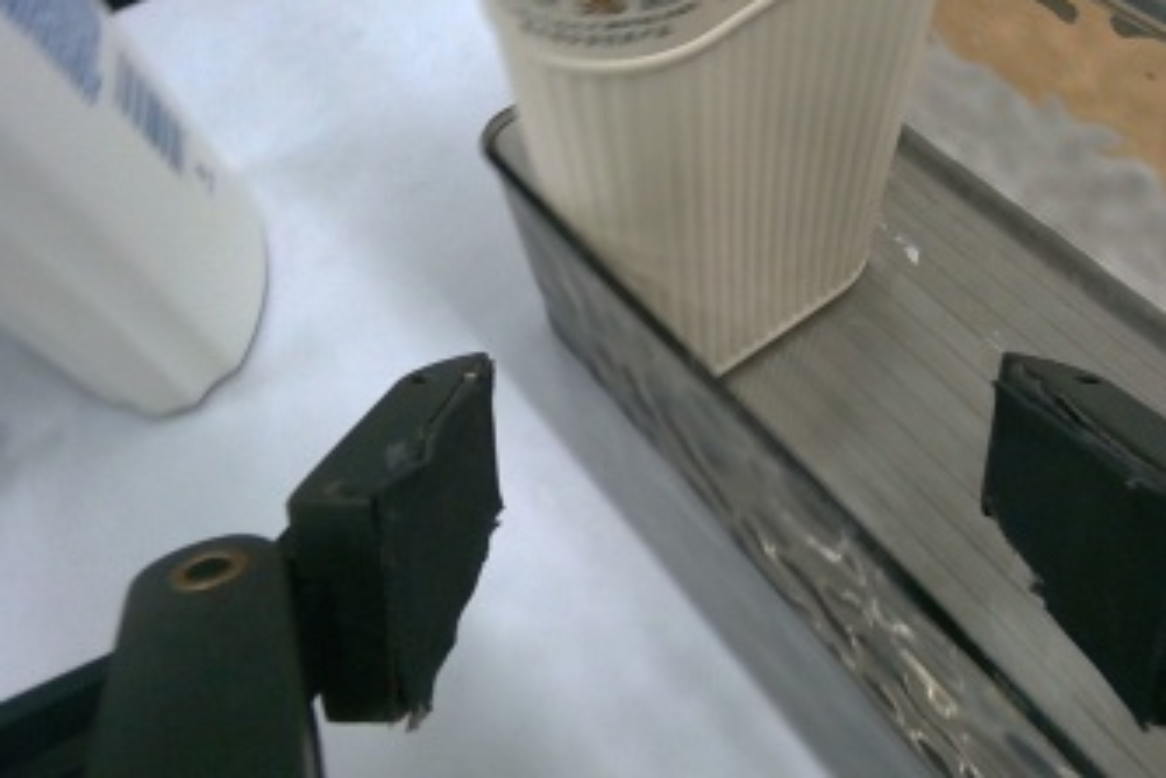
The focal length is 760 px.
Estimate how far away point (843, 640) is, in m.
0.17
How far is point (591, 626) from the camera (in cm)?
19.2
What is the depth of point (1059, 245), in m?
0.24
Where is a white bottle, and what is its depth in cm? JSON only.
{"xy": [99, 228], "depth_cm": 18.1}
